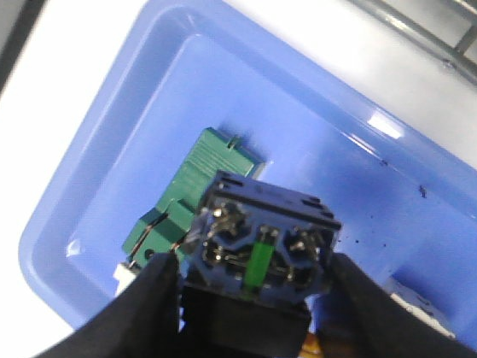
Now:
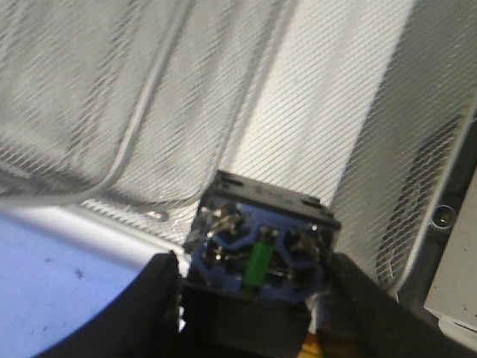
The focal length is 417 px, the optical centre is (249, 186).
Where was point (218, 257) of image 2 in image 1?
moved
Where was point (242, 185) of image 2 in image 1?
on the gripper
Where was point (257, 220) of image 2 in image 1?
moved
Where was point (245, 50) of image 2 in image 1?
out of view
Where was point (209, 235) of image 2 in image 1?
moved
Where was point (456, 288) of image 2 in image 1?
out of view
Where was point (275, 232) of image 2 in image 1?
moved
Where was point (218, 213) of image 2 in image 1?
moved
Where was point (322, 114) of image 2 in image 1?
out of view
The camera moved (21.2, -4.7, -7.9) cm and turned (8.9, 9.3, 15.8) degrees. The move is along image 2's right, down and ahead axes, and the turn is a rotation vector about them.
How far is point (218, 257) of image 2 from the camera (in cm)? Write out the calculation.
Match in image 1: it moved, so can't triangulate
Depth by eye ≈ 10.7 cm
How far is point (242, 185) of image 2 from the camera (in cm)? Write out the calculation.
Match in image 1: it moves with the camera, so can't triangulate
Depth by eye ≈ 11.9 cm
